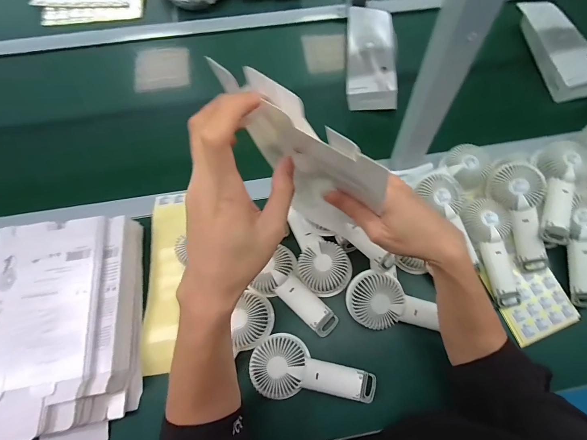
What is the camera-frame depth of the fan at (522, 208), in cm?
51.6
